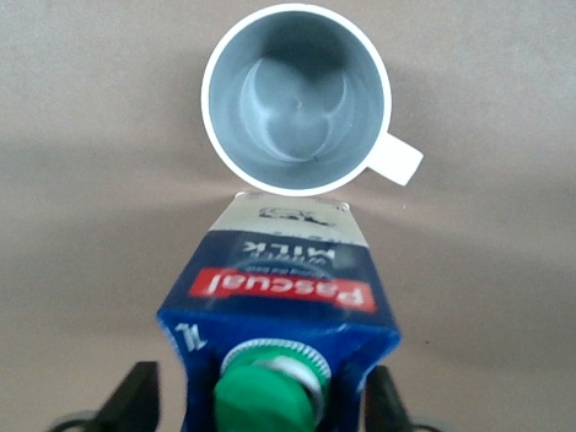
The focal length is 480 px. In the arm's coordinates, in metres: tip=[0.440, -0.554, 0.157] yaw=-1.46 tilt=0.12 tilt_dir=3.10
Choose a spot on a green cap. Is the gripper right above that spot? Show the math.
Green cap: pixel (269, 424)
Going straight down, the gripper lands at: (261, 401)
Offset right in the picture ≈ 0.006 m
Offset up in the picture ≈ 0.015 m (measured in the arm's xy plane; from this camera angle, the point appears below the landing spot)
Picture right, in the arm's axes = (cos(yaw), sin(yaw)) = (cos(-1.46), sin(-1.46)) = (0.111, -0.994)
Picture up, in the arm's axes = (-sin(yaw), cos(yaw)) = (0.994, 0.111)
Move = offset right × picture right + offset up × picture up = 0.006 × (0.111, -0.994) + 0.015 × (0.994, 0.111) = (0.016, -0.004) m
New position = tip + move = (0.440, -0.554) + (0.016, -0.004) = (0.456, -0.558) m
Length of the move = √(0.016² + (-0.004)²) = 0.016 m
Lined up (within 0.02 m)? 0.016 < 0.02, so yes
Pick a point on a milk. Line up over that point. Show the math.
Milk: pixel (274, 314)
Going straight down, the gripper lands at: (261, 401)
Offset right in the picture ≈ 0.007 m
Offset up in the picture ≈ 0.042 m
Picture right, in the arm's axes = (cos(yaw), sin(yaw)) = (cos(-1.46), sin(-1.46)) = (0.111, -0.994)
Picture up, in the arm's axes = (-sin(yaw), cos(yaw)) = (0.994, 0.111)
Move = offset right × picture right + offset up × picture up = 0.007 × (0.111, -0.994) + 0.042 × (0.994, 0.111) = (0.043, -0.002) m
New position = tip + move = (0.440, -0.554) + (0.043, -0.002) = (0.483, -0.556) m
Length of the move = √(0.043² + (-0.002)²) = 0.043 m
Lined up already (within 0.02 m)? 0.043 ≥ 0.02, so no
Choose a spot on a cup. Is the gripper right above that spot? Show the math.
Cup: pixel (297, 100)
Going straight down, the gripper lands at: (261, 401)
Offset right in the picture ≈ 0.013 m
Offset up in the picture ≈ 0.107 m
Picture right, in the arm's axes = (cos(yaw), sin(yaw)) = (cos(-1.46), sin(-1.46)) = (0.111, -0.994)
Picture up, in the arm's axes = (-sin(yaw), cos(yaw)) = (0.994, 0.111)
Move = offset right × picture right + offset up × picture up = 0.013 × (0.111, -0.994) + 0.107 × (0.994, 0.111) = (0.108, -0.001) m
New position = tip + move = (0.440, -0.554) + (0.108, -0.001) = (0.548, -0.555) m
Length of the move = √(0.108² + (-0.001)²) = 0.108 m
Lined up (within 0.02 m)? 0.108 ≥ 0.02, so no
